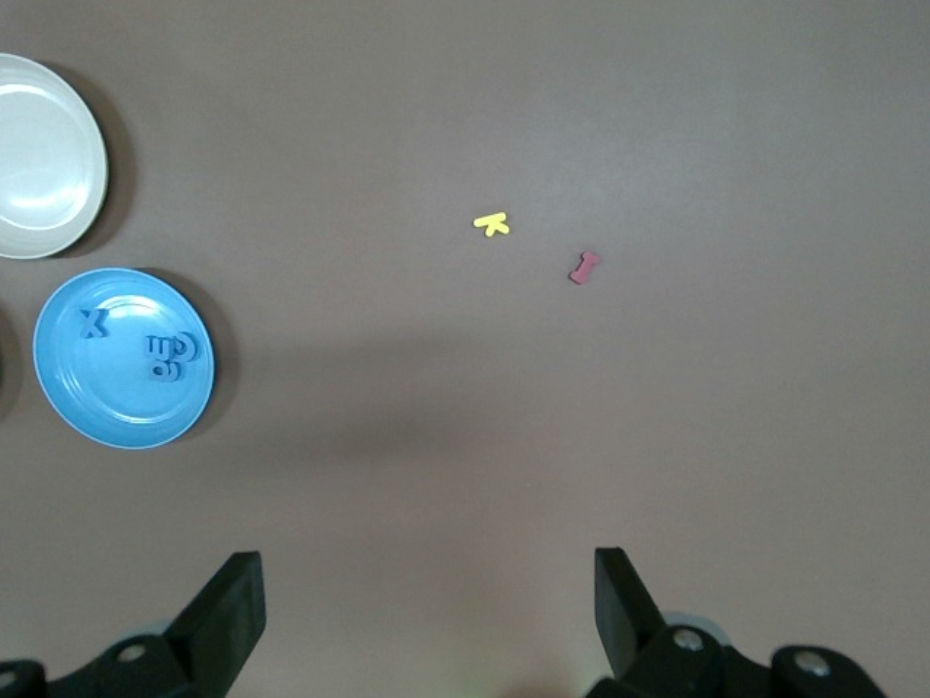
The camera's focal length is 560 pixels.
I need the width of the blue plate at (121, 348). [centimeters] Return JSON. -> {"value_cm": 20.1}
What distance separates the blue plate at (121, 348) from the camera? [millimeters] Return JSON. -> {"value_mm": 617}
